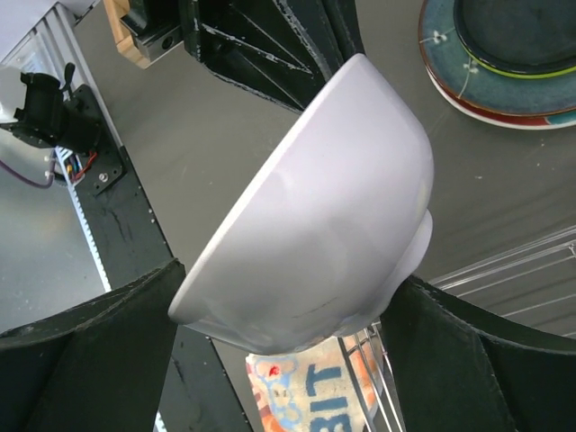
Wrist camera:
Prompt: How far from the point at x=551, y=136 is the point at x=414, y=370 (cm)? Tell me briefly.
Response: It's about 36cm.

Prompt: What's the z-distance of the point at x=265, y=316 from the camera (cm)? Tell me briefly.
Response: 10cm or so.

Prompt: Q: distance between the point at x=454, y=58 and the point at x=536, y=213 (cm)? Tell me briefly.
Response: I get 18cm.

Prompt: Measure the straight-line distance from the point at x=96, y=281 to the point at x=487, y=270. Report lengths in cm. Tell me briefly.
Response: I'd say 53cm.

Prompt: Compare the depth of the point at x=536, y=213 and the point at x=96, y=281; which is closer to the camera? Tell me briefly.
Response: The nearer one is the point at x=536, y=213.

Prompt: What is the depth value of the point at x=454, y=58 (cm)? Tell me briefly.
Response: The depth is 37cm.

